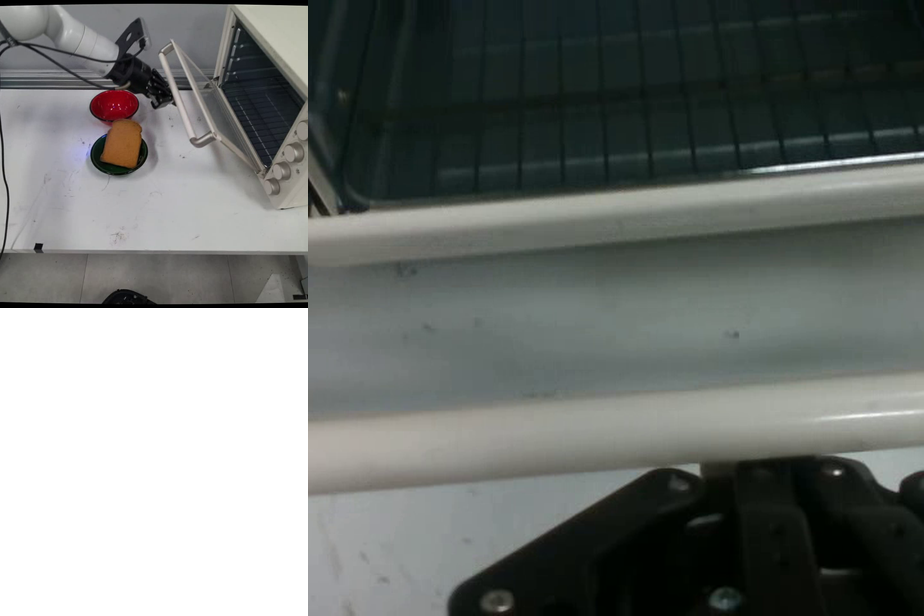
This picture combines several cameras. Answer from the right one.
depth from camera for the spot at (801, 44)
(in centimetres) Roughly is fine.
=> 50 cm
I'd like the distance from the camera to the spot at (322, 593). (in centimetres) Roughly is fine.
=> 34 cm
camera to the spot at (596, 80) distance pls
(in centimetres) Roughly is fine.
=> 49 cm
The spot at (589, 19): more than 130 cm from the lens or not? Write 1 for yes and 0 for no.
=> 0
